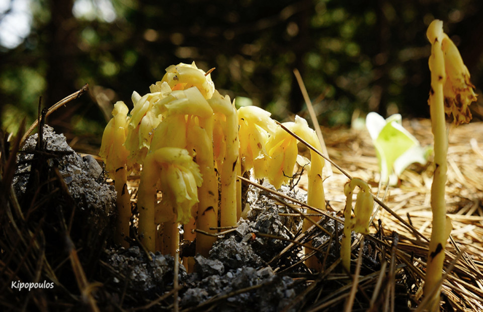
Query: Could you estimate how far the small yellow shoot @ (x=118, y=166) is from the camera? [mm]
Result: 172mm from the camera.
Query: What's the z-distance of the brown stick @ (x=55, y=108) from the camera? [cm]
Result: That's 18.0cm.
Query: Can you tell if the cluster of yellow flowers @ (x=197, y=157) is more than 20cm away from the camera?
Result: no
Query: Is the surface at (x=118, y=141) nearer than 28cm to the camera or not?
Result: yes
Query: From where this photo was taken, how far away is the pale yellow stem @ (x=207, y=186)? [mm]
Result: Around 166mm.
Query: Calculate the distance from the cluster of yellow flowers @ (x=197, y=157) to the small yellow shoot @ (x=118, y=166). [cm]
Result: Approximately 3.0cm.
